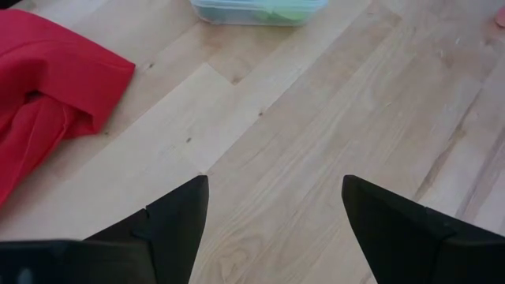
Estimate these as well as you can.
Question: If a spotlight crossed the photo starting at the right edge, would it light the red cloth at [65, 78] after or before lighting the centre?
Answer: After.

Question: Sorting detections by x descending, would the red cloth at [65, 78] come after or before an object sitting exactly at the image centre?
Answer: After.

